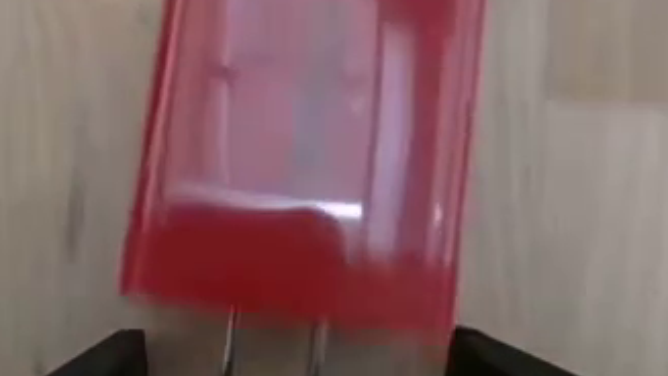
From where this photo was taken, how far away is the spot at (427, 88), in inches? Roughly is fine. 4
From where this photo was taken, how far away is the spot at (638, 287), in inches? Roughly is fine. 5
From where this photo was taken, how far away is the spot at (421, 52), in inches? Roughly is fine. 4
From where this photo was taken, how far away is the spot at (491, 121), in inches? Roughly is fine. 5
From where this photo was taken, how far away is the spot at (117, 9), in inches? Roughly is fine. 5
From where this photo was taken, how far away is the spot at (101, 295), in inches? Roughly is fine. 4
